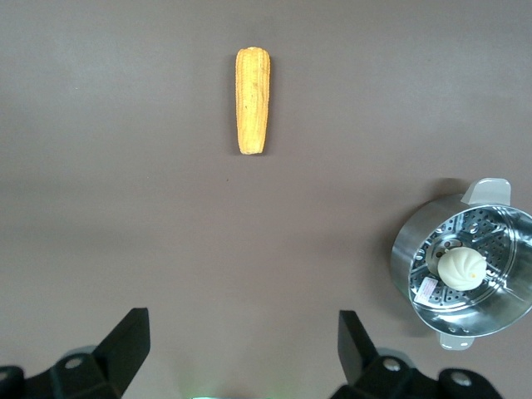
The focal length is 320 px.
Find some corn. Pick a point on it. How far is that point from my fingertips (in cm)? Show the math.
Where the fingertips would meet: at (246, 317), depth: about 16.4 cm
Corn: at (252, 79), depth: about 46.8 cm
Ahead = object depth - fingertip depth = 46.8 - 16.4 = 30.4 cm
Right of the fingertips: about -1.2 cm
Down from the fingertips: about -23.7 cm
Straight-line distance = sqrt(ahead^2 + right^2 + down^2) = sqrt(30.4^2 + (-1.2)^2 + (-23.7)^2) = 38.6 cm
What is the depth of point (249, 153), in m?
0.504
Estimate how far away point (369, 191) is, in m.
0.565
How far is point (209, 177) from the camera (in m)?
0.548
